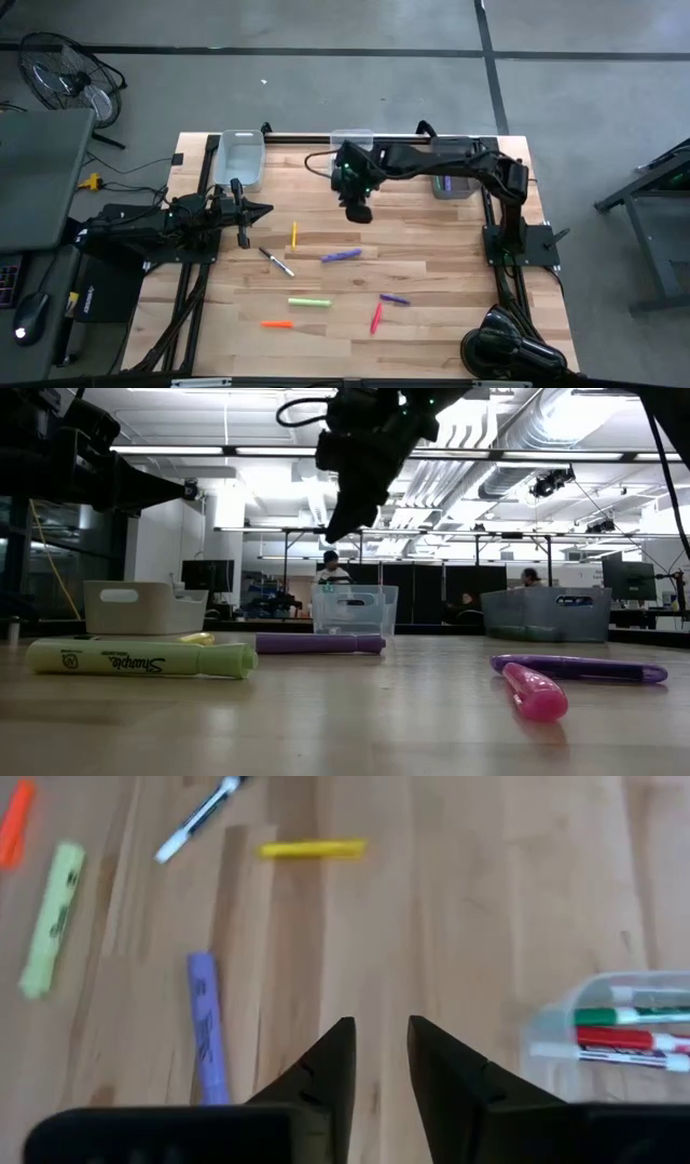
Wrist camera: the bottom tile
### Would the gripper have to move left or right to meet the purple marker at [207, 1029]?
left

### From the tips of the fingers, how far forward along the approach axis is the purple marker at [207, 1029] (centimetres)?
approx. 10.9cm

